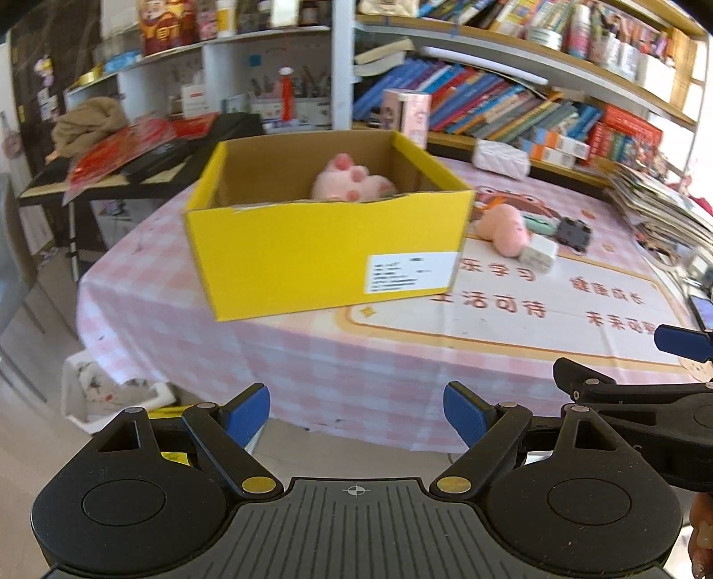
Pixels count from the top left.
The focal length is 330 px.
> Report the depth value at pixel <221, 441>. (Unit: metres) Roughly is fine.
0.07 m.
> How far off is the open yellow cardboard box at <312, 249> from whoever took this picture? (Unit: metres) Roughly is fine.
0.26 m.
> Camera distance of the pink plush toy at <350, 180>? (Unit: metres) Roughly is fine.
0.38 m.
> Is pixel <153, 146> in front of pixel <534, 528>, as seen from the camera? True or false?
False.
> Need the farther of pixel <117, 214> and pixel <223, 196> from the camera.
Pixel <117, 214>.
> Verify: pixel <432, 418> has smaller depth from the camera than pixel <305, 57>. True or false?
True.
